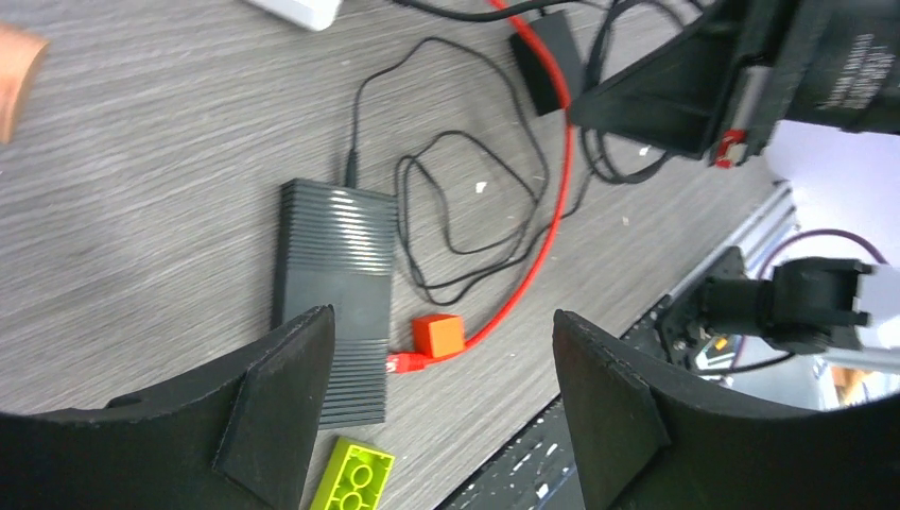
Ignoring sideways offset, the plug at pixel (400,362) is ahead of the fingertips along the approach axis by 2.2 inches.
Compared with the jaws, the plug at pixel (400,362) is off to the left.
